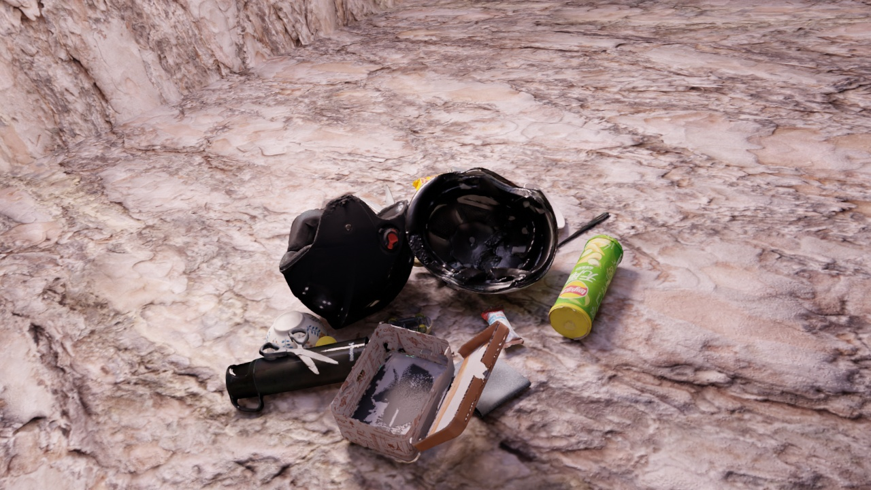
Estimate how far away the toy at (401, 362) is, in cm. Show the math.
Opposite edges: (386, 356), (415, 362)
Real size across the line of sight ≈ 4.9 cm
Size in the image = sqrt((415 - 386)^2 + (362 - 356)^2) = 30 px
Focal length ≈ 620 px
Distance = focal length * real size / size in the image = 620 * 4.9 / 30 = 101.3 cm
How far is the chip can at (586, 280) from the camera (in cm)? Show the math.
Opposite edges: (612, 237), (562, 336)
Real size across the line of sight ≈ 19.2 cm
Size in the image = sqrt((612 - 562)^2 + (336 - 237)^2) = 111 px
Distance = focal length * real size / size in the image = 620 * 19.2 / 111 = 107.2 cm
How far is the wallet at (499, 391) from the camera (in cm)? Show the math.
Opposite edges: (516, 369), (479, 416)
Real size across the line of sight ≈ 9.3 cm
Size in the image = sqrt((516 - 479)^2 + (416 - 369)^2) = 60 px
Distance = focal length * real size / size in the image = 620 * 9.3 / 60 = 96.1 cm
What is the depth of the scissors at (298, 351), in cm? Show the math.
Opposite edges: (266, 341), (338, 363)
Real size across the line of sight ≈ 12.3 cm
Size in the image = sqrt((338 - 266)^2 + (363 - 341)^2) = 75 px
Distance = focal length * real size / size in the image = 620 * 12.3 / 75 = 101.7 cm
